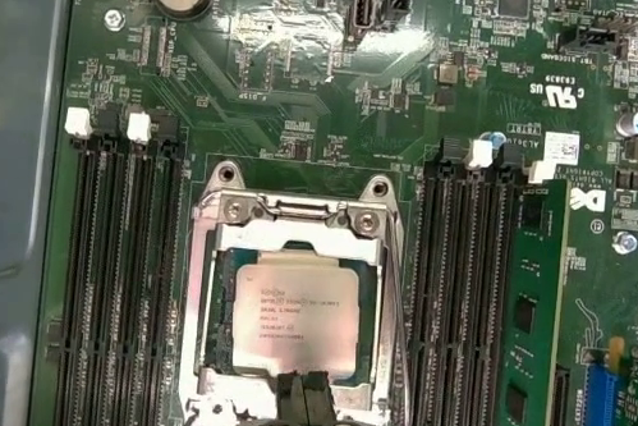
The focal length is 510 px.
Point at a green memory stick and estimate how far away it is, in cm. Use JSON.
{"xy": [529, 320], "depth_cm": 16.4}
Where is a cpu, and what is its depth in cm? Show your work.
Pixel: (289, 314)
Opposite edges: (233, 308), (360, 318)
Size in pixels = √((360 - 233)² + (318 - 308)²) = 127 px
Real size ≈ 4.4 cm
Distance from the camera = focal length · real size / size in pixels = 510 · 4.4 / 127 = 17.7 cm
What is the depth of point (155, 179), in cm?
18.2
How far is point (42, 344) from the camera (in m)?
0.18
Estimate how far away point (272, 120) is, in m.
0.18
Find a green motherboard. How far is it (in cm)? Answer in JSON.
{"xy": [299, 40], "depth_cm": 18.6}
